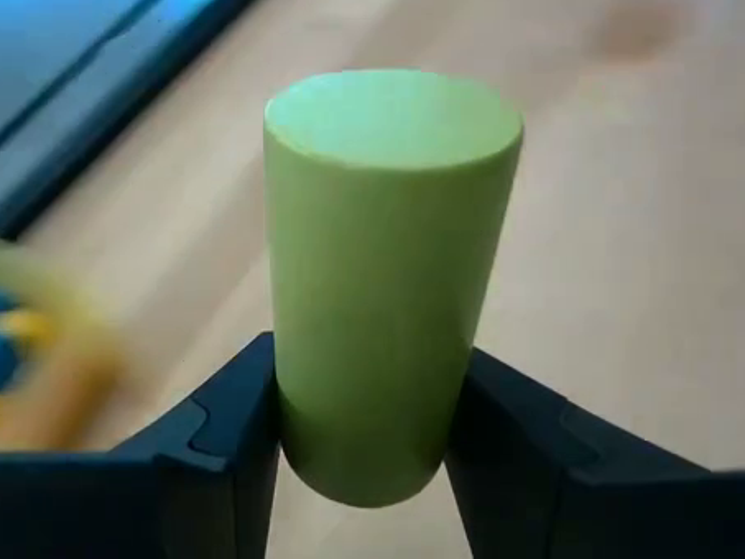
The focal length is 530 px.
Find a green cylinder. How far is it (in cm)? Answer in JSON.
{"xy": [390, 140], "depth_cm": 5.8}
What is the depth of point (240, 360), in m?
0.090
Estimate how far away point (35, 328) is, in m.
0.264
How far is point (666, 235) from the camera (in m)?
0.280
